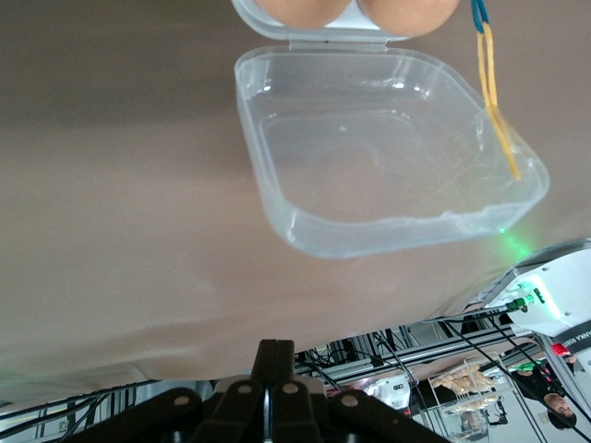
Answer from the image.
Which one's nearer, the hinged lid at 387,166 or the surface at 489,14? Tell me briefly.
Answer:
The surface at 489,14 is closer.
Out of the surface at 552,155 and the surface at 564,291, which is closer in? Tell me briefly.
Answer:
The nearer one is the surface at 552,155.
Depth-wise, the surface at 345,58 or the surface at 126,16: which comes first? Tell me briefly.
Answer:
It's the surface at 126,16.
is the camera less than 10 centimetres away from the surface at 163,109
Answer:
No
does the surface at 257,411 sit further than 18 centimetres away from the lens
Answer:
No
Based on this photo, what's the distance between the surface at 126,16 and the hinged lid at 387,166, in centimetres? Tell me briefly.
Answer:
About 20.5 centimetres.
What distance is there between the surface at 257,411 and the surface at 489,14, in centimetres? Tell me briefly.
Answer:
~24.2 centimetres
